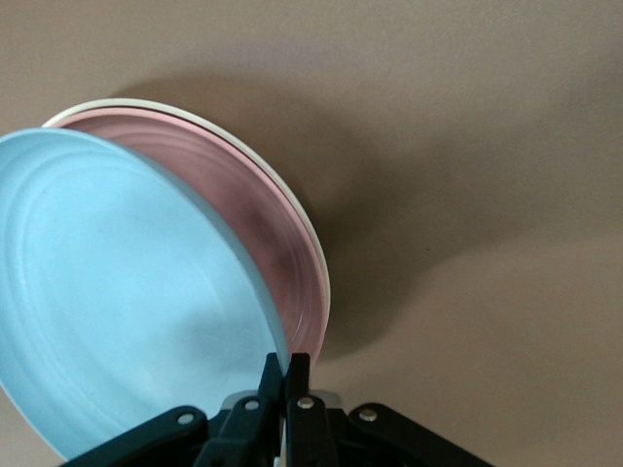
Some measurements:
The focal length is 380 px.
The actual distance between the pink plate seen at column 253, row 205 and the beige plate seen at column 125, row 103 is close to 3.0 inches.
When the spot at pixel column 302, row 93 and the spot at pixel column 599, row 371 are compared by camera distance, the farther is the spot at pixel column 599, row 371.
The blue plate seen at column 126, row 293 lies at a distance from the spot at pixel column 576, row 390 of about 10.0 inches.
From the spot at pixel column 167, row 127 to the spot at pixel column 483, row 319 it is 7.6 inches.
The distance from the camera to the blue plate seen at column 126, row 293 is 7.1 inches.
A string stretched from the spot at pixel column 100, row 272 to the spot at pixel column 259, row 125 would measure 4.1 inches.
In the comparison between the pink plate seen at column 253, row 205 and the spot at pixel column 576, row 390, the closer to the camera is the pink plate seen at column 253, row 205.
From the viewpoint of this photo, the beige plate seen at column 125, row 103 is 6.9 inches away.
